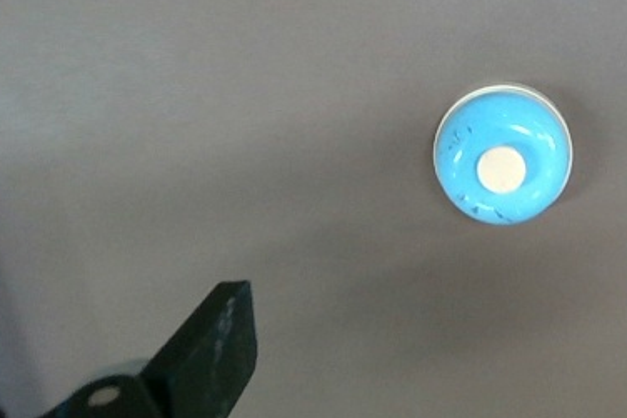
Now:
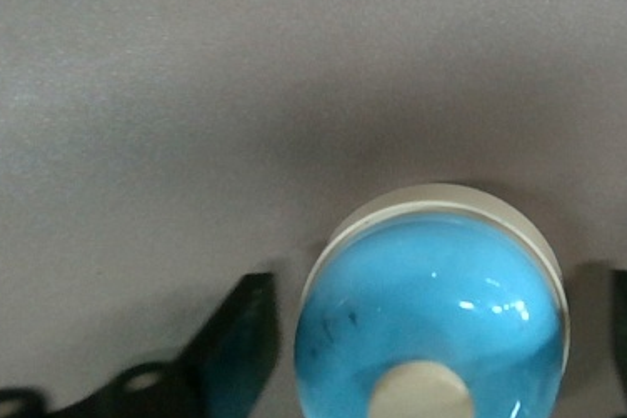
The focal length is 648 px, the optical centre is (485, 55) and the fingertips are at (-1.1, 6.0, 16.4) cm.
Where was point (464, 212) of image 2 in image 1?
[520, 92]
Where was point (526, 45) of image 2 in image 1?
[553, 10]
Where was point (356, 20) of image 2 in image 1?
out of view
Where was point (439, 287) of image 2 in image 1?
[509, 120]
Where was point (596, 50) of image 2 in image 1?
[588, 14]
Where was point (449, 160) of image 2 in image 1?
[513, 69]
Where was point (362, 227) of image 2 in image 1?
[473, 95]
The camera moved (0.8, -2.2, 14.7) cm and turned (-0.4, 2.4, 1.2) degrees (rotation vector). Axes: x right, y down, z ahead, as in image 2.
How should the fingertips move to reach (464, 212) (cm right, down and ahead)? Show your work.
Match in image 1: (520, 92)
Lens distortion: small
Corrected for the turn = (520, 92) rotated by (0.4, -2.4, -1.2) degrees = (494, 87)
Disparity in y = 87 - 212 = -125 px
Pixels from centre = 87 - 55 = 32 px
Depth = (focal length * move down - pixels from centre * move ahead) / disparity = (648 * (-2.2) - 32 * 14.7) / (-125) = (-1425.6 - 470.4) / (-125) = -1896 / (-125) = 15.2 cm
Right of the camera = (x - centre x) * depth / focal length = (464 - 485) * 15.2 / 648 = -0.5 cm
Down from the camera = (y - centre y) * depth / focal length = (212 - 55) * 15.2 / 648 = 3.7 cm
From the fingertips = (right, down, depth) - fingertips = (-0.5, 3.7, 15.2) - (-1.1, 6.0, 16.4) = (0.6, -2.3, -1.2) cm
Would closing now pinch that exact spot? no
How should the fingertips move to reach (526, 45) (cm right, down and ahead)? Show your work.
Match in image 1: (553, 10)
Lens distortion: too large to triangulate
Estimated depth: about 15.3 cm
Right of the camera = (x - centre x) * depth / focal length = (526 - 485) * 15.3 / 648 = 1.0 cm
Down from the camera = (y - centre y) * depth / focal length = (45 - 55) * 15.3 / 648 = -0.2 cm
From the fingertips = (right, down, depth) - fingertips = (1.0, -0.2, 15.3) - (-1.1, 6.0, 16.4) = (2.1, -6.2, -1.1) cm
Would closing now pinch that exact spot? no
